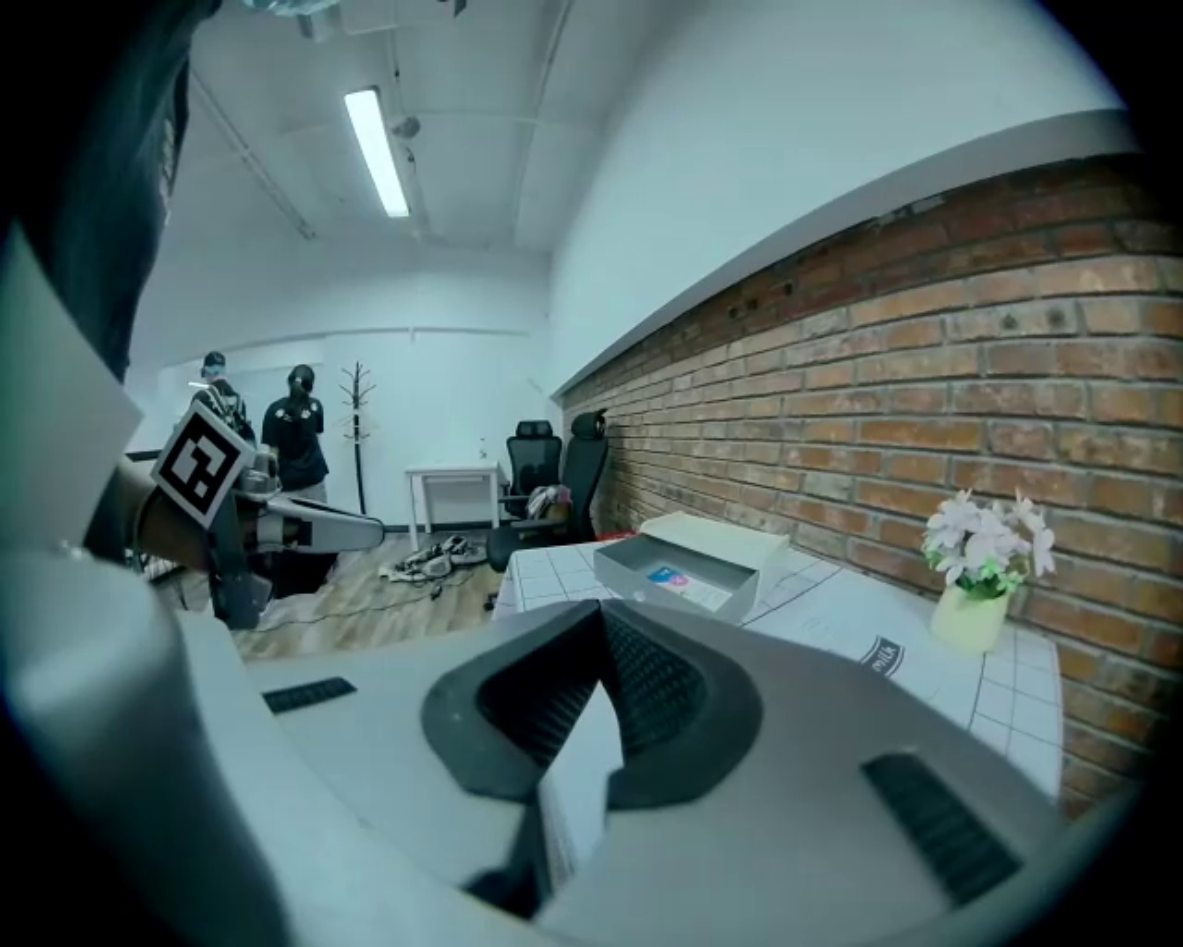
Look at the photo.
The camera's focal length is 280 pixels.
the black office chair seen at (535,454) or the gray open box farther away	The black office chair.
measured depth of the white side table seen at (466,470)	87 inches.
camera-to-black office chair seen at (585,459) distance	59 inches.
